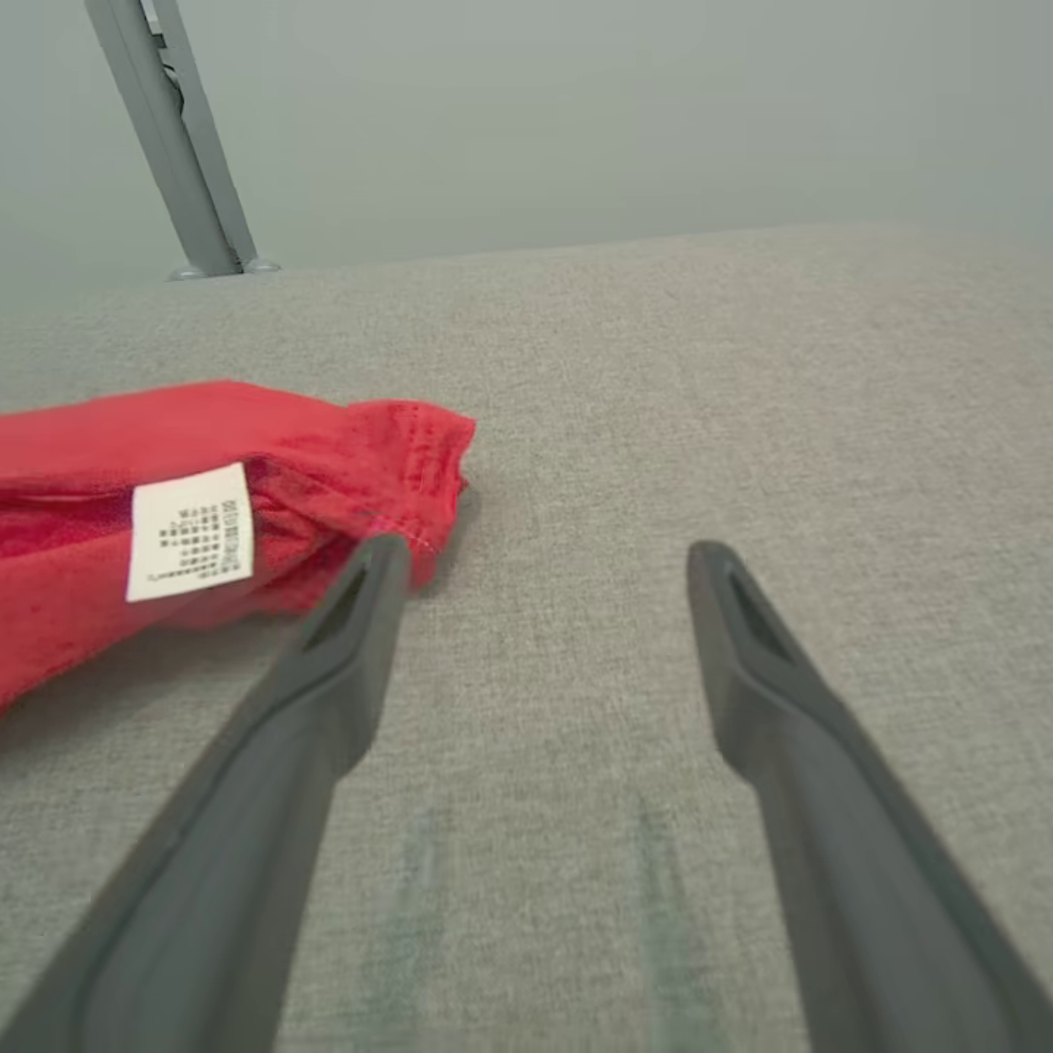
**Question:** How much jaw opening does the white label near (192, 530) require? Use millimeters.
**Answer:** Around 26 millimeters across.

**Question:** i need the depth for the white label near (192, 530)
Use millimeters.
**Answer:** It's roughly 154 millimeters from the lens.

